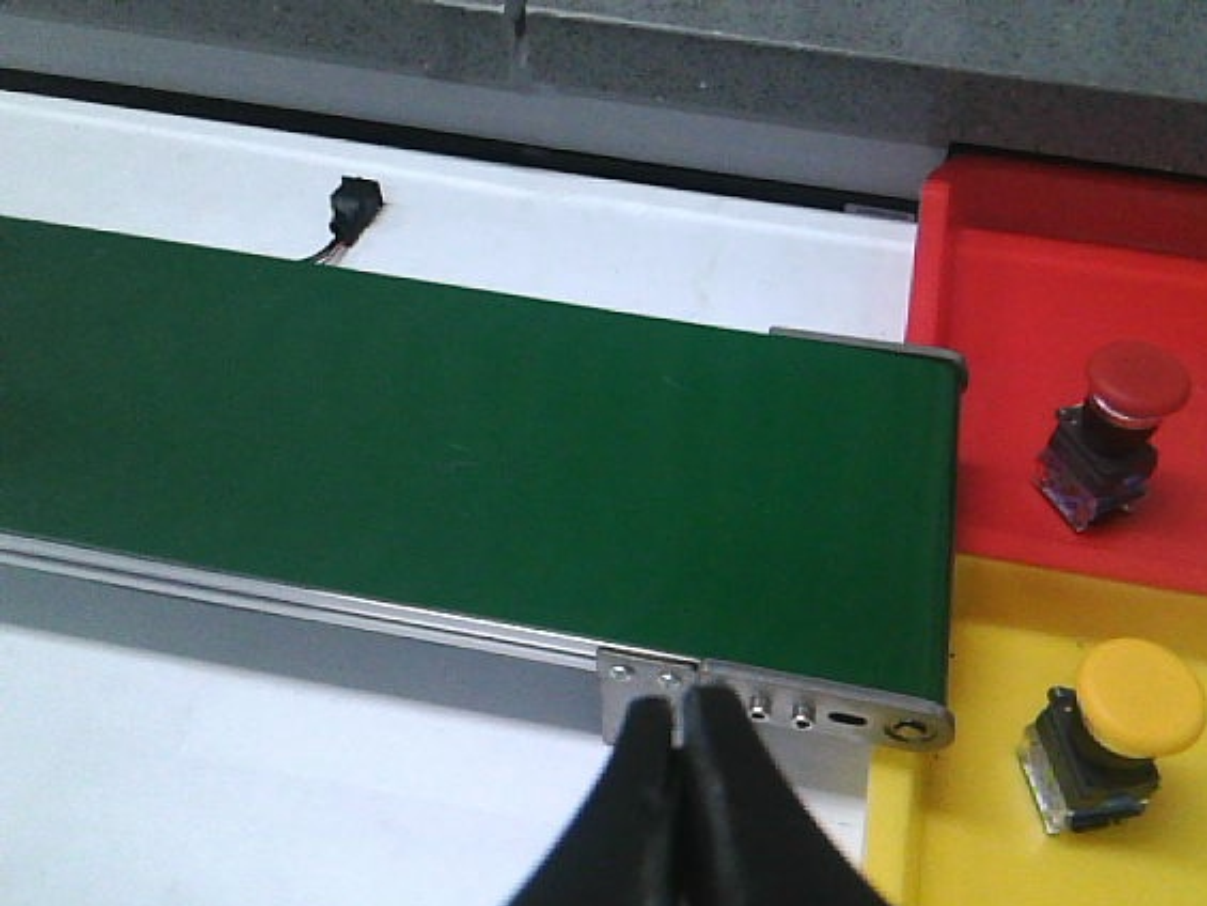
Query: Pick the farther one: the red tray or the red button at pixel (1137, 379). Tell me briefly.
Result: Looks like the red tray.
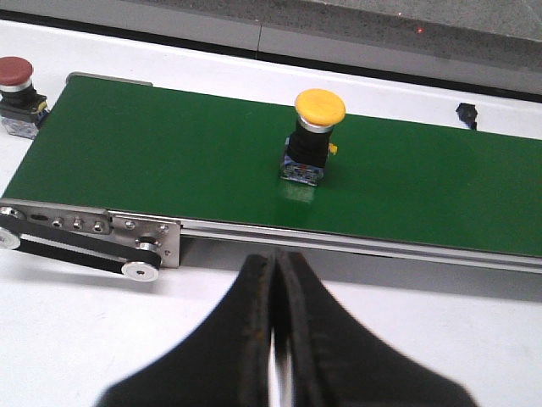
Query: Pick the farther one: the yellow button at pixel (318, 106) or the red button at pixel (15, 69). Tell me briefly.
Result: Looks like the red button.
